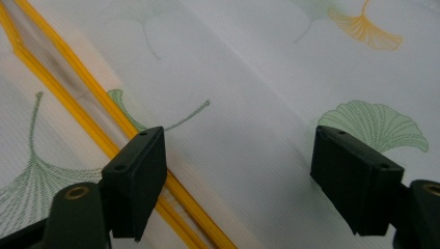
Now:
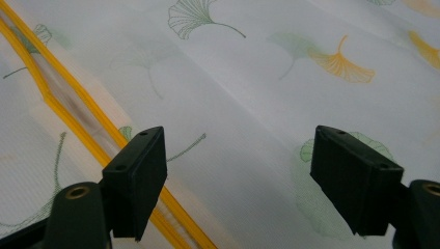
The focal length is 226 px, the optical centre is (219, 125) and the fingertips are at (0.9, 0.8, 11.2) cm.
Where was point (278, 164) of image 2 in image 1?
[291, 137]
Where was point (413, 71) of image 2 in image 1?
out of view
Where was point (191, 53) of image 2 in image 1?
[195, 7]
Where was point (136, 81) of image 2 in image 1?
[129, 38]
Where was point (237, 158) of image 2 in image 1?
[244, 129]
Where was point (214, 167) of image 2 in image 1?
[218, 139]
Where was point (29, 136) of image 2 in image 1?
out of view
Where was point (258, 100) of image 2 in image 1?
[271, 64]
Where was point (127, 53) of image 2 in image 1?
[118, 4]
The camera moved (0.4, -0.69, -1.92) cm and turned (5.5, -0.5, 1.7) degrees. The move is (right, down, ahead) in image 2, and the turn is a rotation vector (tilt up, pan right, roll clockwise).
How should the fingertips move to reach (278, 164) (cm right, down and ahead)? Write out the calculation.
Match in image 1: (291, 137)
Lens distortion: small
With the camera's turn undone = (291, 137) rotated by (-5.5, 0.5, -1.7) degrees = (295, 157)
Disparity in x = 295 − 278 = 17 px
Pixels from centre = 295 − 219 = 76 px
Depth = (focal length × move right − pixels from centre × move ahead) ÷ disparity = (226 × 0.4 − 76 × (-1.92)) ÷ 17 = (90.4 − (-145.92)) ÷ 17 = 236.32 ÷ 17 = 13.9 cm
Right of the camera = (x − centre x) × depth ÷ focal length = (278 − 219) × 13.9 ÷ 226 = 3.6 cm
Down from the camera = (y − centre y) × depth ÷ focal length = (164 − 125) × 13.9 ÷ 226 = 2.4 cm
From the fingertips = (right, down, depth) − fingertips = (3.6, 2.4, 13.9) − (0.9, 0.8, 11.2) = (2.7, 1.6, 2.7) cm
Between the fingers? no
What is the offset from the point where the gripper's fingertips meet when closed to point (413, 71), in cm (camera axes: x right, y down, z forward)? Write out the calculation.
Match in image 1: out of view, so can't triangulate
Depth by eye ≈ 19.2 cm
Right of the camera ≈ 16.7 cm
Down from the camera ≈ -4.6 cm
From the fingertips = (right, down, depth) − fingertips = (16.7, -4.6, 19.2) − (0.9, 0.8, 11.2) = (15.8, -5.4, 8.0) cm
Between the fingers? no
